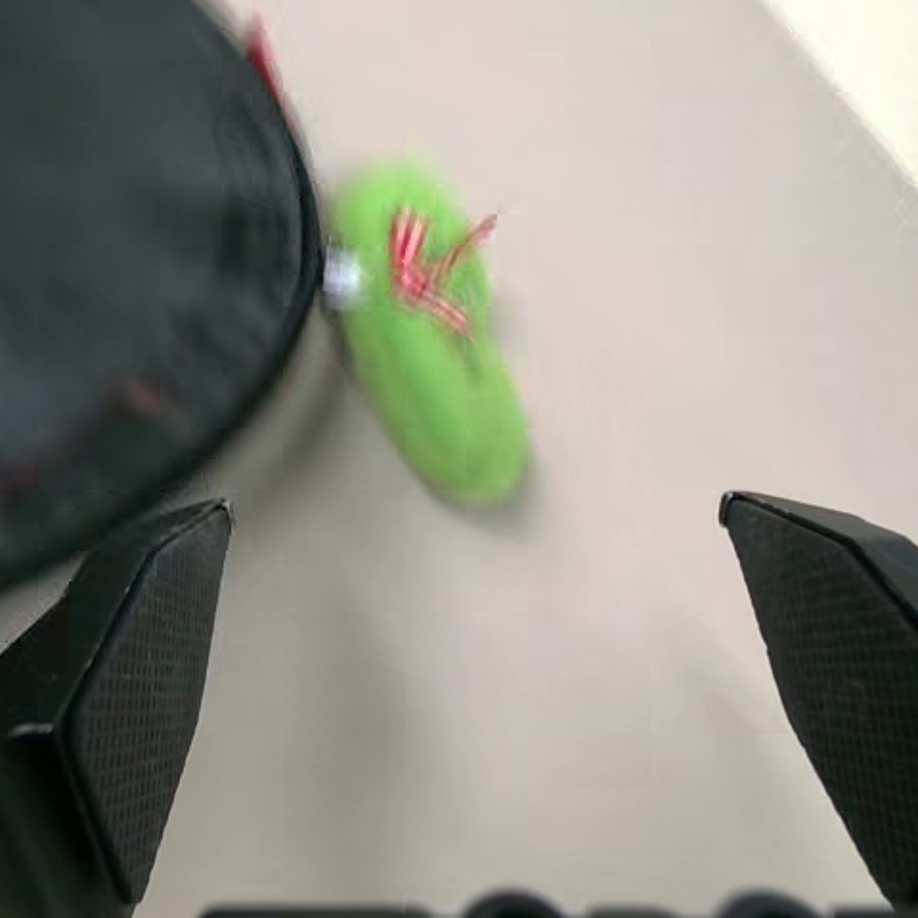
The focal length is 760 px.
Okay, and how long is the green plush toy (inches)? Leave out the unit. 3.6
